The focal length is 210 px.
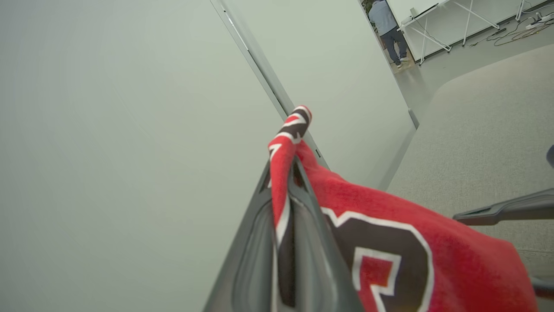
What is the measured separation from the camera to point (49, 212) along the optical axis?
1.140ft

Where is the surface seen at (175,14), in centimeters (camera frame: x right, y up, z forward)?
(-27.9, 36.5, 55.9)

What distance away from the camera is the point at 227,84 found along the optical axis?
24.64 inches

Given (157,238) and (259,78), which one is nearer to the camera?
(157,238)

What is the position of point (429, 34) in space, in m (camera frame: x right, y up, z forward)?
(2.409, 1.797, 3.238)

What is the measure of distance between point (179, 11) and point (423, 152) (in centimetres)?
82.8

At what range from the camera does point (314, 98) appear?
33.57 inches

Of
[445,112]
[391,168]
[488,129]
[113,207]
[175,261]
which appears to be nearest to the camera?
[113,207]

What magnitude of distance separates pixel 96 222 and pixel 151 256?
12.6 cm

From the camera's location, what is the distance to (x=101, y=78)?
1.418 ft

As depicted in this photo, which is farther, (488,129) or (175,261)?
(488,129)

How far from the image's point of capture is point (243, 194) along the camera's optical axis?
594mm

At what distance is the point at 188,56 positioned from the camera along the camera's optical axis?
56.2 cm

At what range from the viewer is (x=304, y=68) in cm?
85.2

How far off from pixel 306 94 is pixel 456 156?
51.6cm

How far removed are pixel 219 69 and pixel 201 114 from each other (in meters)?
0.154

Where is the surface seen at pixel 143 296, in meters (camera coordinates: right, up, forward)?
(-0.273, -0.302, 0.412)

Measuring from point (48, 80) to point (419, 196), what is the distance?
32.56 inches

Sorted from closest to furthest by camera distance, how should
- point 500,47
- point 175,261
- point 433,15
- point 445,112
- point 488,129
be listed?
1. point 175,261
2. point 488,129
3. point 445,112
4. point 500,47
5. point 433,15

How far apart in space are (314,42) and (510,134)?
736 mm

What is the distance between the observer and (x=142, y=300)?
40.9cm

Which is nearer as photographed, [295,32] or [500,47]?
[295,32]

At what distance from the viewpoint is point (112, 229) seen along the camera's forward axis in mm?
401
